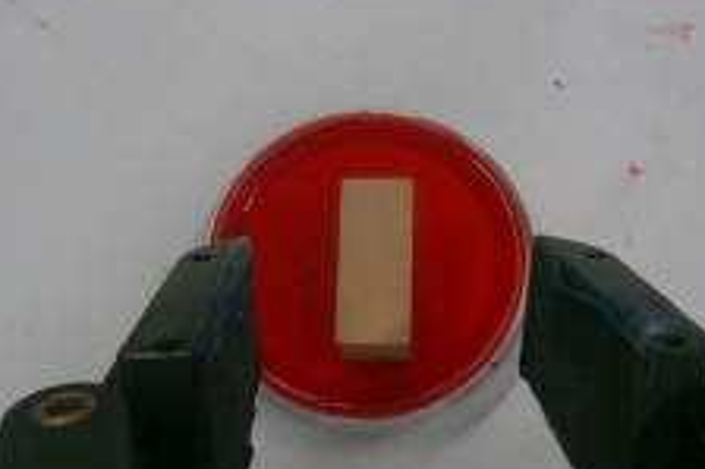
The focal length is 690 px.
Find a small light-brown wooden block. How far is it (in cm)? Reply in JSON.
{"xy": [376, 199], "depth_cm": 14.0}
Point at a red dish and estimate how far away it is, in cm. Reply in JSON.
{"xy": [278, 206], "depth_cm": 16.9}
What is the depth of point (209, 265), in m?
0.103
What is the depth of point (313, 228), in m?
0.167
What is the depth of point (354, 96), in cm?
18.8
